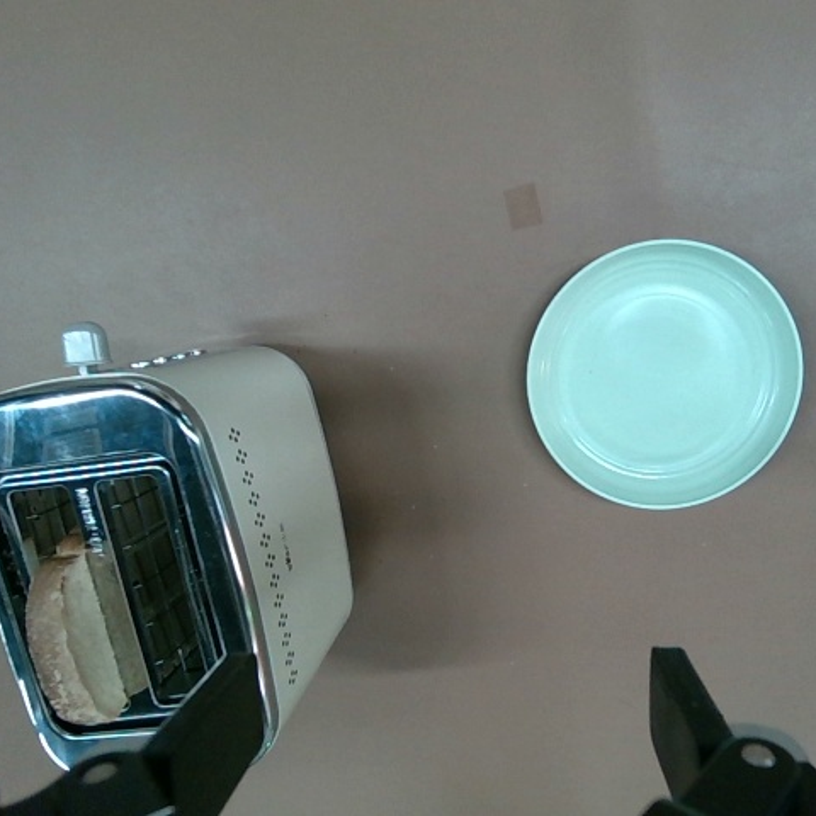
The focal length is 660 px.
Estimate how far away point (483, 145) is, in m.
0.478
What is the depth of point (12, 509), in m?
0.364
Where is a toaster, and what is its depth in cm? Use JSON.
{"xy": [181, 463], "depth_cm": 34.8}
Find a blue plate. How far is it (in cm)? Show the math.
Position in the image: (663, 366)
Opposite edges: (567, 472), (762, 277)
Size in pixels = √((762 - 567)² + (472 - 277)²) = 276 px
True size ≈ 20.0 cm
Distance from the camera = focal length · true size / size in pixels = 660 · 20.0 / 276 = 47.8 cm
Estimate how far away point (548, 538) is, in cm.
53.8
